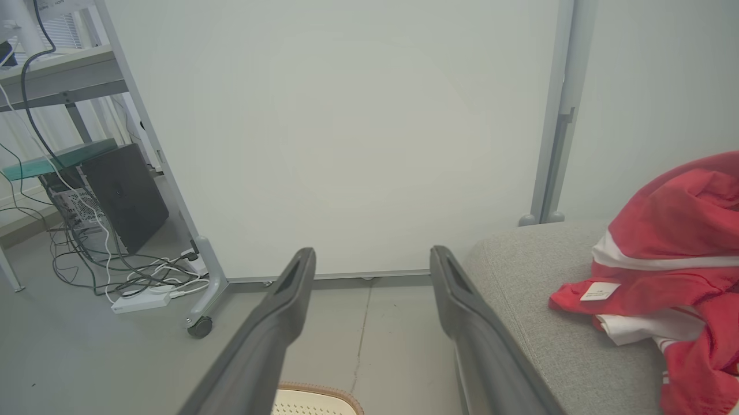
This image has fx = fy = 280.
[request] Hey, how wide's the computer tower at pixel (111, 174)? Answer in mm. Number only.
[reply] 508
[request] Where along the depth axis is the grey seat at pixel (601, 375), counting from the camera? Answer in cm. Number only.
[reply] 23.7
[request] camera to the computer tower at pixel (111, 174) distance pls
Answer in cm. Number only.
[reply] 129.0
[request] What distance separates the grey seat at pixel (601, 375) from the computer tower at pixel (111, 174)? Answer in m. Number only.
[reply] 1.801
